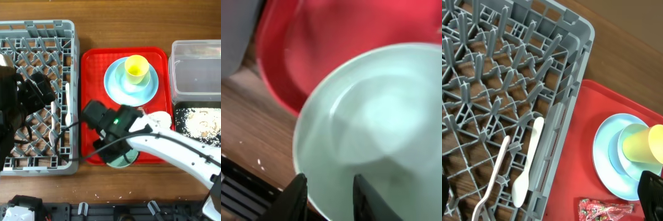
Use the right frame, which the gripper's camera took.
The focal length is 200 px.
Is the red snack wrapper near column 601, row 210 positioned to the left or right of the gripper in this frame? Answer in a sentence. The red snack wrapper near column 601, row 210 lies to the gripper's right.
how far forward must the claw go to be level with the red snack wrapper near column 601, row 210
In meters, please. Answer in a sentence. To be level with the red snack wrapper near column 601, row 210, the gripper must still advance 0.193m.
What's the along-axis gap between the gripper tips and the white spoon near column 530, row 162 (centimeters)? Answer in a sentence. Only counting the approach direction, the white spoon near column 530, row 162 is forward of the fingertip plane by 19.9cm.
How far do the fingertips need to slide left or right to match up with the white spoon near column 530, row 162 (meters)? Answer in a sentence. Centering the tool tip on the white spoon near column 530, row 162 calls for a sideways translation of 0.023m to the left.
